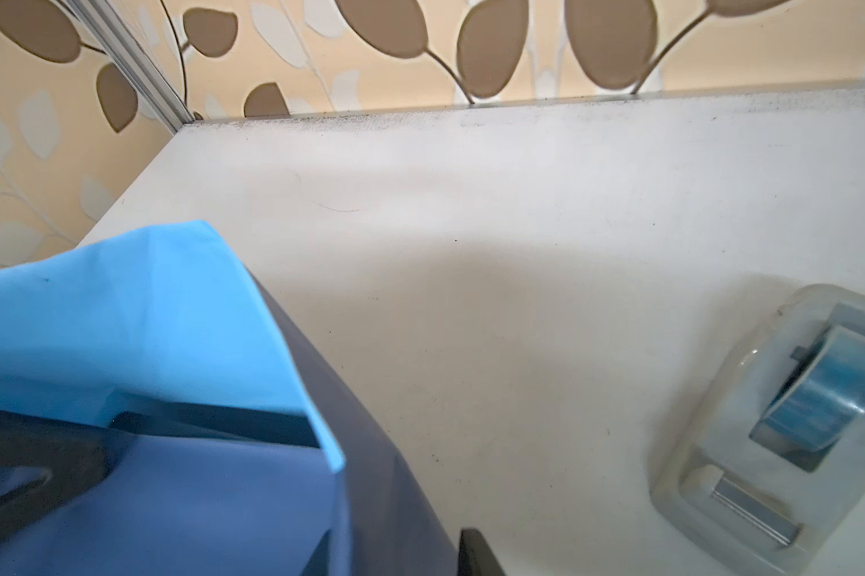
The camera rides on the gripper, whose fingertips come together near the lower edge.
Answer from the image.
**Question:** Horizontal alignment with the grey-white tape dispenser at x=793, y=437 requires moving which way, left or right? Answer in JSON.
**Answer:** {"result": "right"}

**Question:** Would the hand remain short of the grey-white tape dispenser at x=793, y=437 following a 3.4 inches forward move along its axis? Answer in JSON.
**Answer:** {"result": false}

